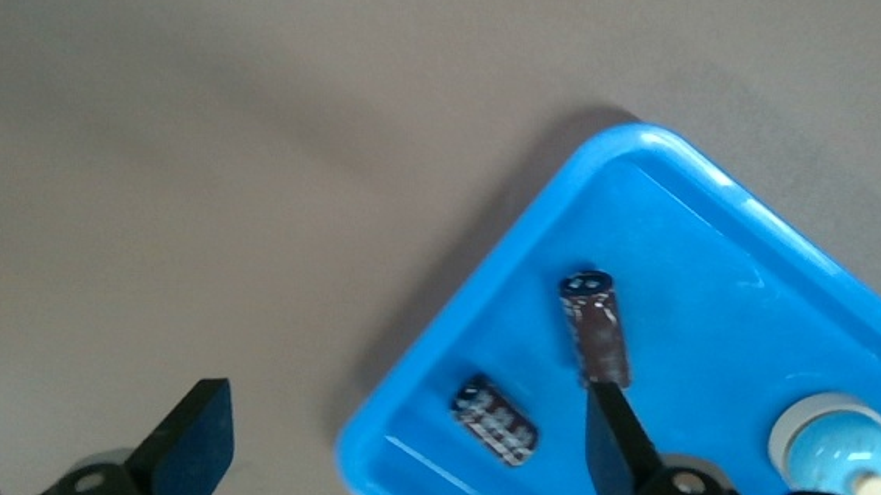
### Is the dark brown cylindrical capacitor near (586,294) located right or left of the gripper in the camera view?
Right

### If the goal is to move the gripper toward the blue tray near (744,322), is the correct sideways direction left or right?
Right

